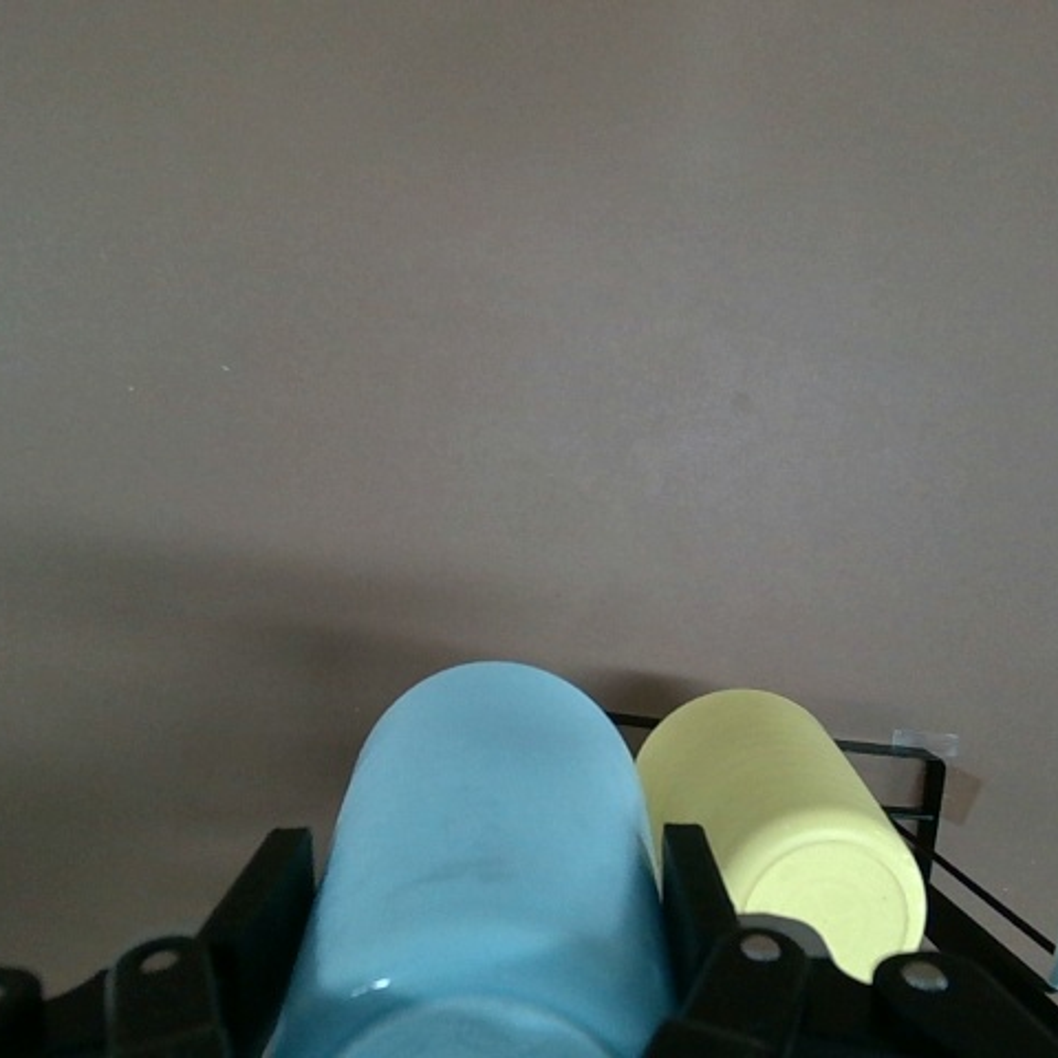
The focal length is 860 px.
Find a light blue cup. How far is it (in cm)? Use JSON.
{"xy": [483, 920], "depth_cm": 12.2}
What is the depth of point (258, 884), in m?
0.135
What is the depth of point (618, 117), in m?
0.361
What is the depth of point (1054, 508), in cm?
38.7
